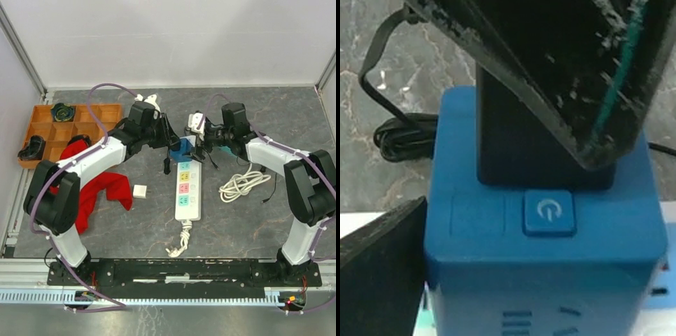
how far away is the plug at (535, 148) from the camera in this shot around 12.8 cm
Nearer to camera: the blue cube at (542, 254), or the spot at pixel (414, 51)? the blue cube at (542, 254)
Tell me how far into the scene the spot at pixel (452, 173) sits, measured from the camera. around 14.2 cm
